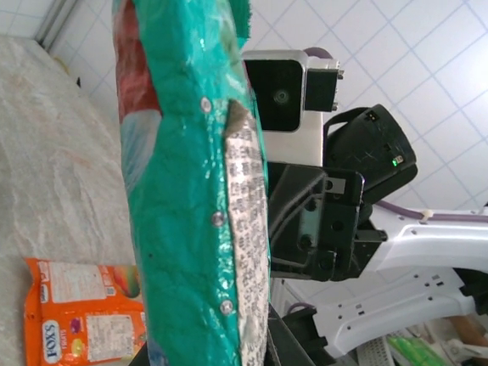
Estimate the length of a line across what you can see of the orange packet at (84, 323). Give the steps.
Actual size: about 12.2 cm
Edge pixels: (82, 264), (86, 365)
Apparent size = sqrt((86 - 82)^2 + (365 - 264)^2) = 101 px
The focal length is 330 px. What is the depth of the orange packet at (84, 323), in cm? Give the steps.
Distance = focal length * actual size / apparent size = 330 * 12.2 / 101 = 39.9 cm
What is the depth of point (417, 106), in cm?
63.3
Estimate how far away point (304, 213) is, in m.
0.188
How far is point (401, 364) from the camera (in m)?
0.752
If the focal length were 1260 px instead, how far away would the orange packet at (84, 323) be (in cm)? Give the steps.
Distance = focal length * actual size / apparent size = 1260 * 12.2 / 101 = 152.2 cm
